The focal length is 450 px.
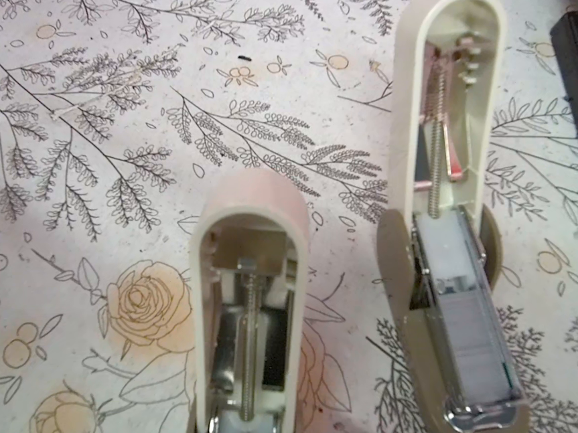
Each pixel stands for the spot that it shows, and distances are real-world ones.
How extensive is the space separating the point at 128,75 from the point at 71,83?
25 mm

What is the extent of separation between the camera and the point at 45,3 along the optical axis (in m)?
0.212

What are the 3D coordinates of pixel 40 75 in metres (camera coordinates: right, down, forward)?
(-0.109, -0.058, 0.189)

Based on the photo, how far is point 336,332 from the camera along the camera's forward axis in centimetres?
14.0

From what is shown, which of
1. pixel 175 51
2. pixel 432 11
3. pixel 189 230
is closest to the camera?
pixel 432 11

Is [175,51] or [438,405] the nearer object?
[438,405]

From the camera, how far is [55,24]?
0.205 meters

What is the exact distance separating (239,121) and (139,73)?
0.051m

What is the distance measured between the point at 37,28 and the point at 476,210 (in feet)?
0.662

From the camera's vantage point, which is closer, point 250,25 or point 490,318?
point 490,318

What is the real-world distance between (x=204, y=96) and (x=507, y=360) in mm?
138

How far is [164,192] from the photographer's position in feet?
0.532

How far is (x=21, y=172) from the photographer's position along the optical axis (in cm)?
16.4

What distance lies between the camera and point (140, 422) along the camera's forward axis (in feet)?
0.410

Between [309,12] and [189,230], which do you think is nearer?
[189,230]

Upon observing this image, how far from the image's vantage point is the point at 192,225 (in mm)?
156

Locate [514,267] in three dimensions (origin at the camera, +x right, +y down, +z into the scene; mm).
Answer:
(73, 16, 154)

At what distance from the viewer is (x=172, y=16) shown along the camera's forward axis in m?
0.209

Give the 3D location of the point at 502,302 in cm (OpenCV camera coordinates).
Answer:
(6.6, 2.5, 14.8)

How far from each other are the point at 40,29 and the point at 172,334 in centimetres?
15.6

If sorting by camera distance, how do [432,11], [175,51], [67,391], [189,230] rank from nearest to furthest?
[432,11]
[67,391]
[189,230]
[175,51]

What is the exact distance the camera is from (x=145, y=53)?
197 mm
